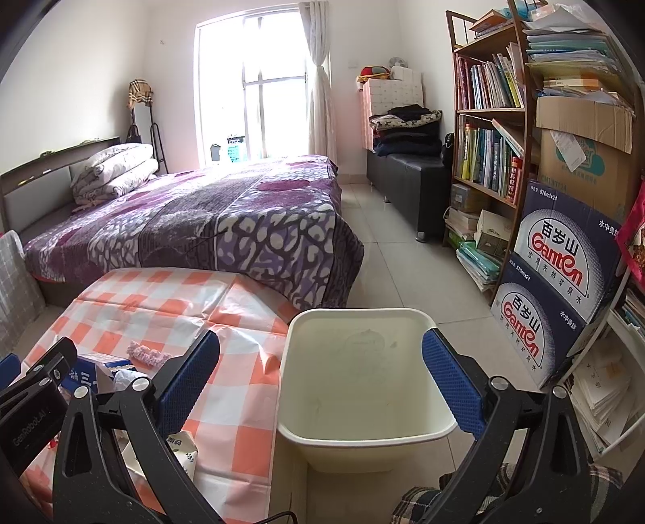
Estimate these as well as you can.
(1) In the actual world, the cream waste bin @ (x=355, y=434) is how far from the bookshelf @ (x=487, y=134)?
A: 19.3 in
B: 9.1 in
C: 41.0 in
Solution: C: 41.0 in
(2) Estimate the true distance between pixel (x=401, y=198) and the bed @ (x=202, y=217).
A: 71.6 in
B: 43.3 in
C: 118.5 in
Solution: B: 43.3 in
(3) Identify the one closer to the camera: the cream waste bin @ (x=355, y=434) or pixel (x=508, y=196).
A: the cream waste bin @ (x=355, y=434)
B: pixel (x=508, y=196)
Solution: A: the cream waste bin @ (x=355, y=434)
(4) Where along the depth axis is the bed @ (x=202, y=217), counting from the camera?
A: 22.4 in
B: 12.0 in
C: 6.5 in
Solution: A: 22.4 in
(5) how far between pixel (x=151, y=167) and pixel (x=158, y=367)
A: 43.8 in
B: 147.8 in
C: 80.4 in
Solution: C: 80.4 in
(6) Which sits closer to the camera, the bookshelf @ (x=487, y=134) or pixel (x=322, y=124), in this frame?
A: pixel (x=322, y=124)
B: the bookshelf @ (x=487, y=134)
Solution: B: the bookshelf @ (x=487, y=134)
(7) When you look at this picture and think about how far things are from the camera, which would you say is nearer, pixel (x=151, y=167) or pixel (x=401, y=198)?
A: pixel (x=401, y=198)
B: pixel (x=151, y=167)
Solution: A: pixel (x=401, y=198)
